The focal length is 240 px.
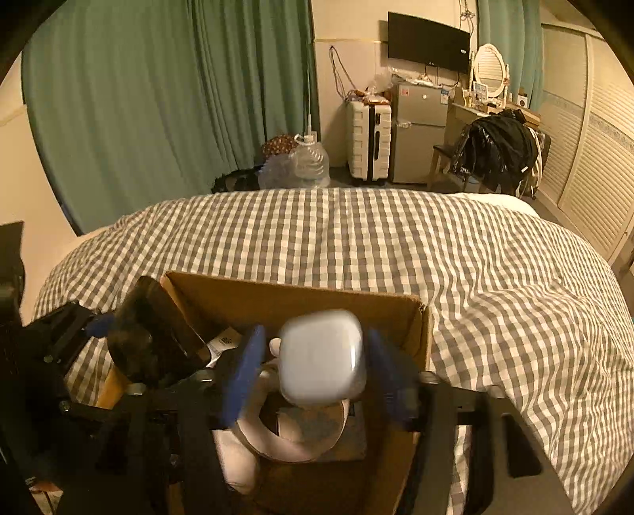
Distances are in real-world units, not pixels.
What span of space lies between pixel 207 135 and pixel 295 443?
2.13m

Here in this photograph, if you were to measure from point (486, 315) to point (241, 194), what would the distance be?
41.0 centimetres

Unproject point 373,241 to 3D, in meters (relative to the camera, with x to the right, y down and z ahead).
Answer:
(0.072, -0.031, 0.303)

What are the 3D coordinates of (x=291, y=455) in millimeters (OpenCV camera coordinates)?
(-19, 149, 150)

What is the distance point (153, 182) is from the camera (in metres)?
1.04

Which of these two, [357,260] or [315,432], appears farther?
[357,260]

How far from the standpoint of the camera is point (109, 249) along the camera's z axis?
0.29 metres

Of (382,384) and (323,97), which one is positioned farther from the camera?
(323,97)

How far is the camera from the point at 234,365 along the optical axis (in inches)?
3.21

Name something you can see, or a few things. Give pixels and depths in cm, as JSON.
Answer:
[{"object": "bed", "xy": [476, 258], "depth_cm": 29.3}, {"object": "box", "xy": [293, 295], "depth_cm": 16.2}]

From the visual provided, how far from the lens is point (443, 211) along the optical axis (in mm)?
333

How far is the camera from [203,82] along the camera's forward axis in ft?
4.65

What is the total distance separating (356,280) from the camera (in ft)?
0.89

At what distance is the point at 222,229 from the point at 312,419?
286 mm

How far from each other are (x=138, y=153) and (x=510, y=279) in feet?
4.71

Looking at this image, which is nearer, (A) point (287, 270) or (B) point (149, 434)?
(B) point (149, 434)

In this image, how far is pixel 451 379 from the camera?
17.3 centimetres

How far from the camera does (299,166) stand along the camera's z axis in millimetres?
1416
